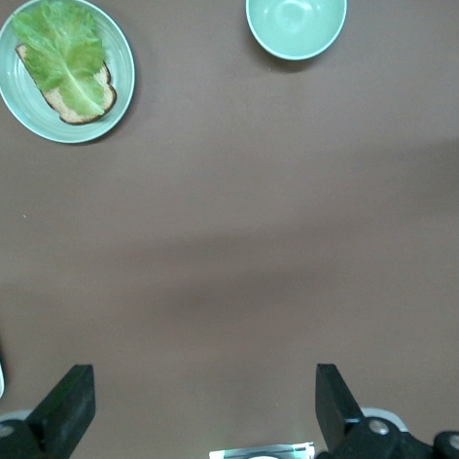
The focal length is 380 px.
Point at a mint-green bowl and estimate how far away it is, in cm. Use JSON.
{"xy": [295, 25], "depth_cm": 53.6}
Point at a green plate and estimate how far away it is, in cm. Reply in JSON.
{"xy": [24, 99], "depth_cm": 55.0}
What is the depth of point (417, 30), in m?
0.552
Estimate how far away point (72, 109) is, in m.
0.534
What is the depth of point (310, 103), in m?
0.571
